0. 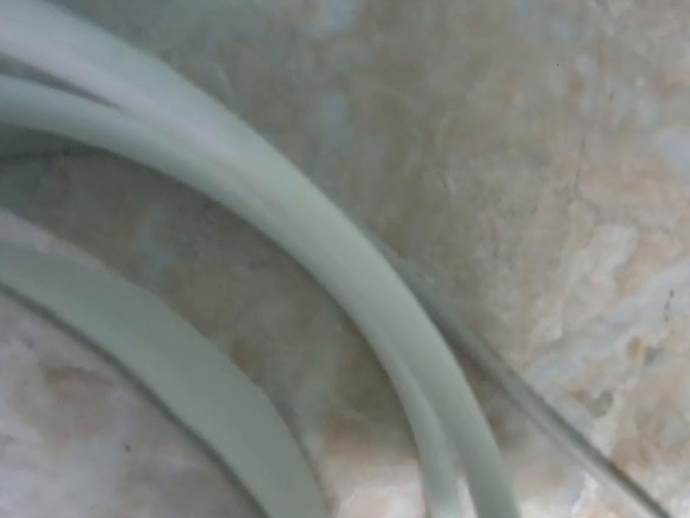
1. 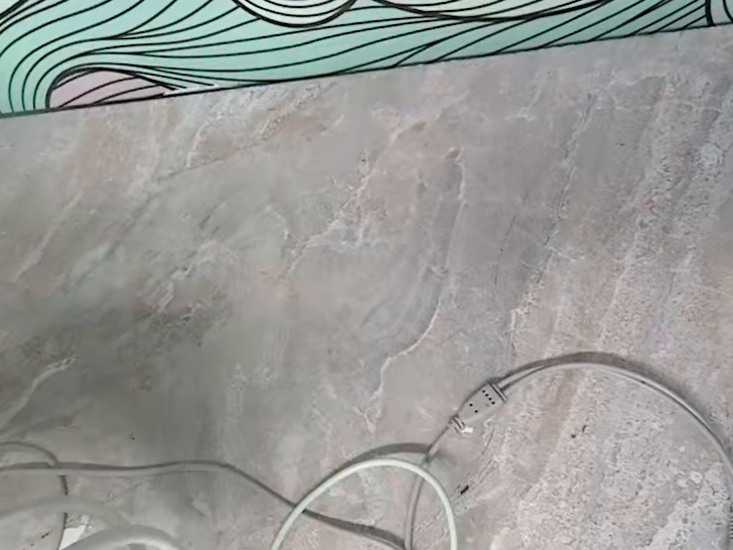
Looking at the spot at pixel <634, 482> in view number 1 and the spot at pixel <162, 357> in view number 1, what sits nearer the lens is the spot at pixel <634, 482> in view number 1.
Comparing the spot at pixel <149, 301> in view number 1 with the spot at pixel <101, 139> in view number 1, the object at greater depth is the spot at pixel <101, 139> in view number 1.
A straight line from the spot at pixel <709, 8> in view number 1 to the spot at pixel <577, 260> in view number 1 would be 7.9 inches long.
